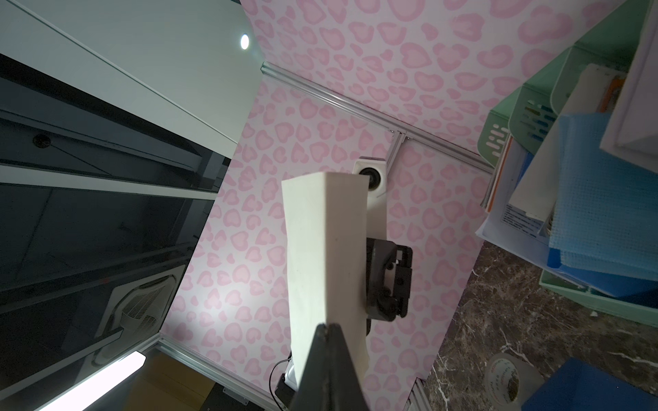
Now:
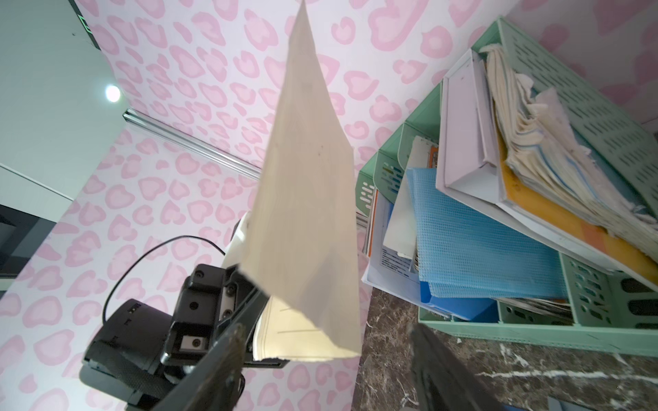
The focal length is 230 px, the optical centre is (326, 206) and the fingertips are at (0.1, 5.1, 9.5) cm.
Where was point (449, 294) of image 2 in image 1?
[588, 266]
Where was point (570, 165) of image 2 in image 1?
out of view
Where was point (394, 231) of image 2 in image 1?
[527, 189]
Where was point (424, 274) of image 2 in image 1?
[557, 241]
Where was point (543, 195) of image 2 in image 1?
out of view
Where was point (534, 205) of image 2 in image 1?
out of view
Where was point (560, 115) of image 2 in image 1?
out of view
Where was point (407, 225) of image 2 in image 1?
[546, 184]
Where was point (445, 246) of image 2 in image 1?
[598, 214]
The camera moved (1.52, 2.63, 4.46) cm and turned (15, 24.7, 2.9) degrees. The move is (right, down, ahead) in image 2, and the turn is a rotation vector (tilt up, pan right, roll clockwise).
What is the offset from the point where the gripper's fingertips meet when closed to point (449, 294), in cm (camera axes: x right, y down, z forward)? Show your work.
Match in image 1: (588, 266)
Lens distortion: small
With the camera's turn undone = (588, 266) rotated by (-15, -24.7, -2.9) degrees = (443, 299)
Shift in x = 443 - 449 = -6 px, too small to triangulate
Depth ≈ 25.8 cm
Right of the camera ≈ 13.8 cm
Down from the camera ≈ 9.2 cm
Offset = (right, down, depth) - fingertips = (13.8, 9.2, 25.8) - (0.1, 5.1, 9.5) = (13.7, 4.1, 16.3) cm
Between the fingers? no
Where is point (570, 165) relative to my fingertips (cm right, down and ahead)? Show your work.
Match in image 1: out of view, so can't triangulate
Depth ≈ 18.0 cm
Right of the camera ≈ 19.1 cm
Down from the camera ≈ -3.0 cm
Offset = (right, down, depth) - fingertips = (19.1, -3.0, 18.0) - (0.1, 5.1, 9.5) = (19.0, -8.1, 8.5) cm
Between the fingers? no
